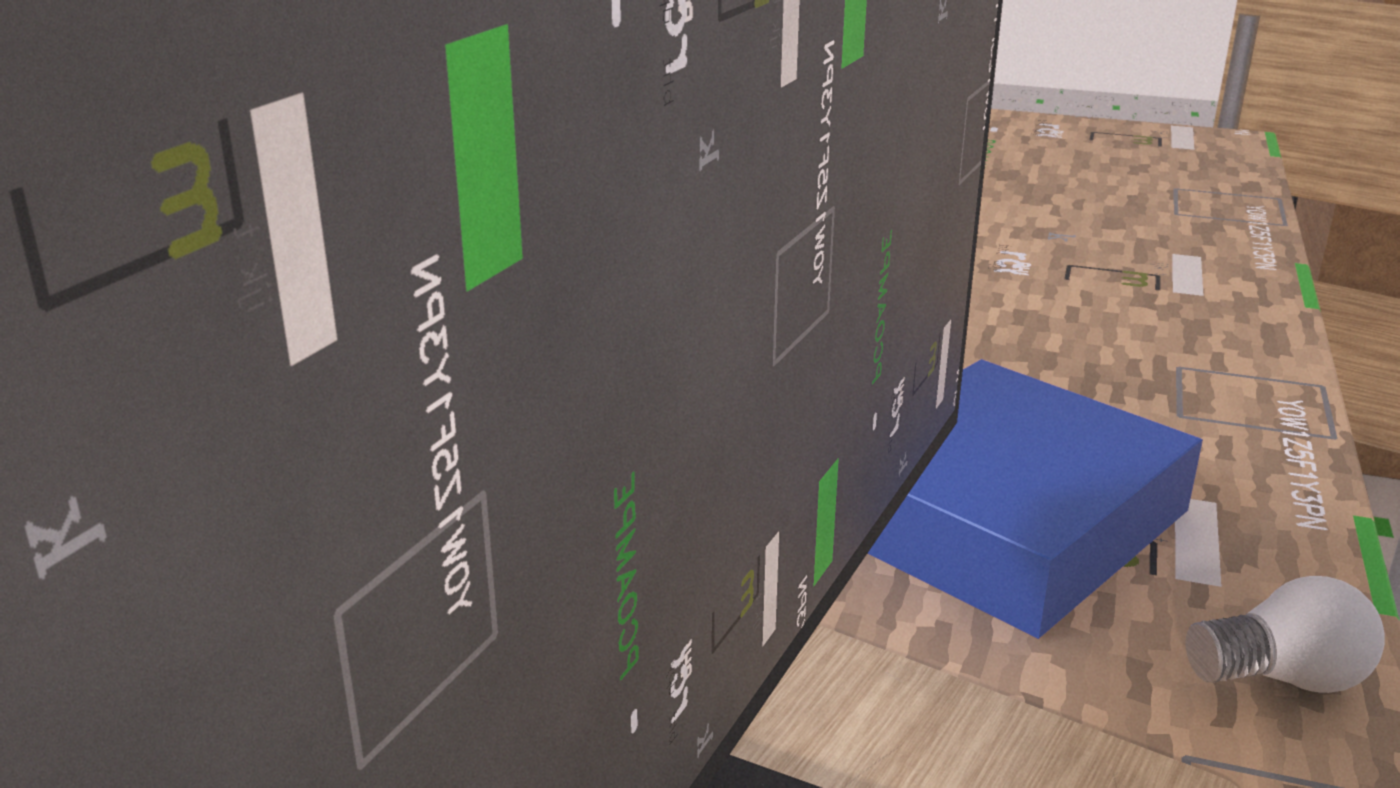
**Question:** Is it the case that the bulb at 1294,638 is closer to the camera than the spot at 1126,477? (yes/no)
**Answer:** Yes.

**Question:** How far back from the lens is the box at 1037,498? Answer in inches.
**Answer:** 24.2 in or so.

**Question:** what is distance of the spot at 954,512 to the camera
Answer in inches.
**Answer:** I'd say 23.8 in.

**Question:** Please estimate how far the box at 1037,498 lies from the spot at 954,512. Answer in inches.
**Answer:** My estimate is 1.7 in.

